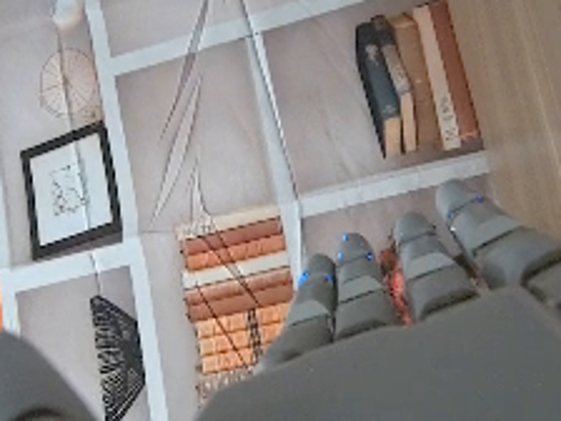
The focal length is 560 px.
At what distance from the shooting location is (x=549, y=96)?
0.313m

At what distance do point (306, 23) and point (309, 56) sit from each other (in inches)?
1.18

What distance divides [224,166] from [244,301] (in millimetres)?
120

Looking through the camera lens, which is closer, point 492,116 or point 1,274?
point 492,116

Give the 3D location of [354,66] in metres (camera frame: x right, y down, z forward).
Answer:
(0.070, -0.125, 0.522)

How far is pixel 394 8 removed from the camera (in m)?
0.517

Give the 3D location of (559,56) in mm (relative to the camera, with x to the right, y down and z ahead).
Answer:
(147, -75, 288)

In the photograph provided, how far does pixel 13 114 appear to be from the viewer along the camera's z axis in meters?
0.583

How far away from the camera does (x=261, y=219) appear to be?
0.526m

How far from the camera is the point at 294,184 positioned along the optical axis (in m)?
0.523

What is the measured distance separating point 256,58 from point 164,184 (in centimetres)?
14.4

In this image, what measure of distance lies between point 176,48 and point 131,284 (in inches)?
8.58

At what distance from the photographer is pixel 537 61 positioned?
1.048ft

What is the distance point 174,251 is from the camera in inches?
21.21

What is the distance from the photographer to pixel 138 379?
1.756 feet

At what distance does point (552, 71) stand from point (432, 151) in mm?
201

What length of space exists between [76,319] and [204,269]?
13.7 cm

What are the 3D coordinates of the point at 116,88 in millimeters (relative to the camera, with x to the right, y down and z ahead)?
(-165, -113, 564)

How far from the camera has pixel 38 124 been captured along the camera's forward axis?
576 mm
